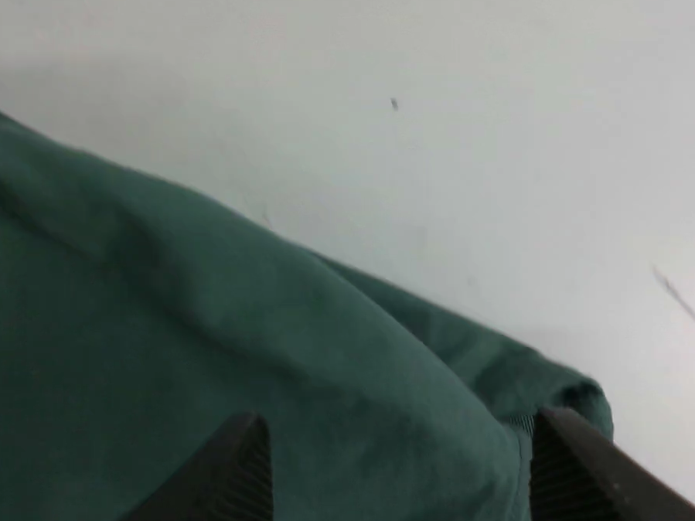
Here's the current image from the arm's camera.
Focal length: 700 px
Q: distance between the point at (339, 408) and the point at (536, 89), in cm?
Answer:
14.7 cm.
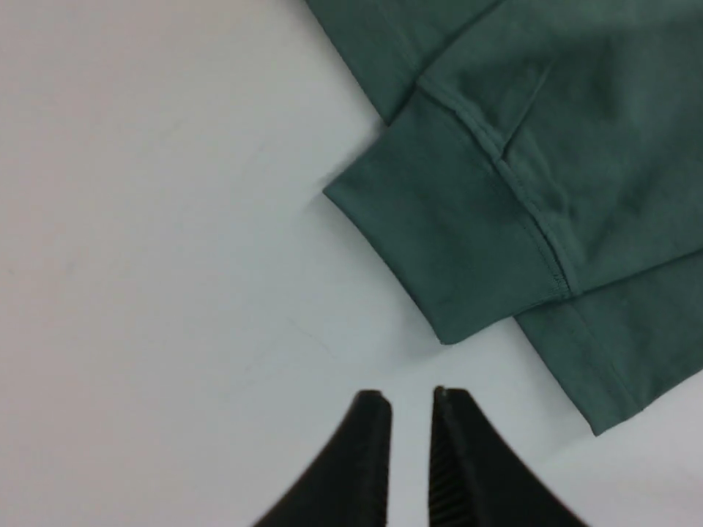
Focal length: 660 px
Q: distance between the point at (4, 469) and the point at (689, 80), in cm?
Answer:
32.2 cm.
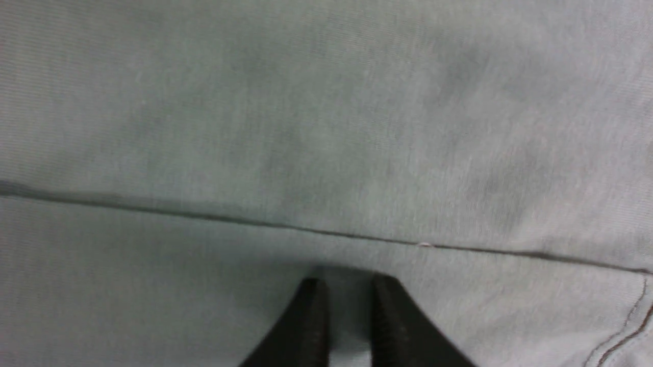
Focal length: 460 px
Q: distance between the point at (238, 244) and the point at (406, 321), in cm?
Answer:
4.5 cm.
